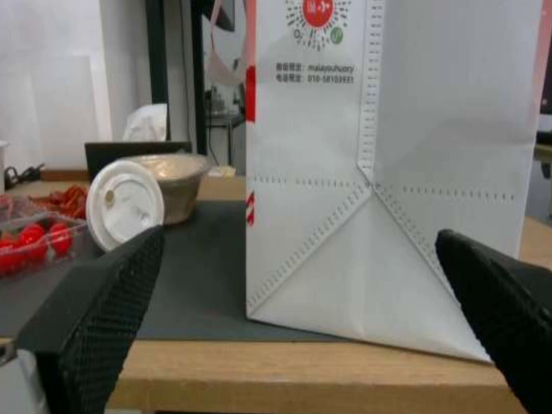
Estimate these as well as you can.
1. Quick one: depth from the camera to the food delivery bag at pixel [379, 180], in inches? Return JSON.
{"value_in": 8.9}
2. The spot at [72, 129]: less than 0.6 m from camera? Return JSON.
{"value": false}
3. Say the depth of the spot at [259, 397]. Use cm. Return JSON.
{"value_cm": 21.1}
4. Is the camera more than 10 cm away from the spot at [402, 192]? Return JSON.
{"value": true}
